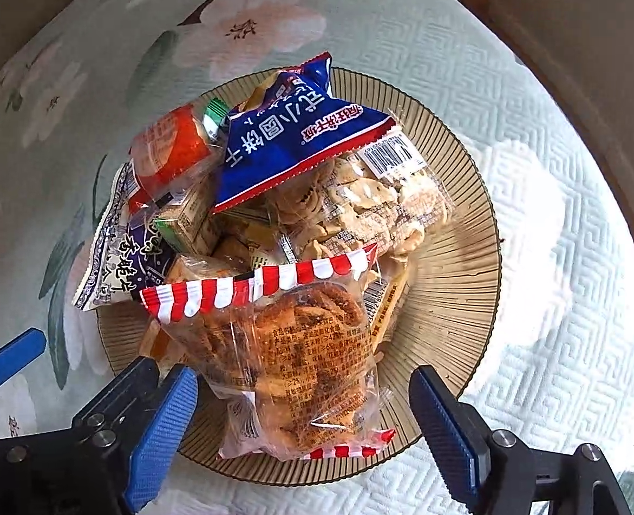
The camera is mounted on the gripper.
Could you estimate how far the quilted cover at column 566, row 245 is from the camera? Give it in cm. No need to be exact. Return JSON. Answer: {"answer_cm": 23}
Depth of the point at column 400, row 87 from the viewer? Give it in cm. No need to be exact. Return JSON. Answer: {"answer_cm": 29}
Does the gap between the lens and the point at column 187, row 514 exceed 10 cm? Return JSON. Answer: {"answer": true}
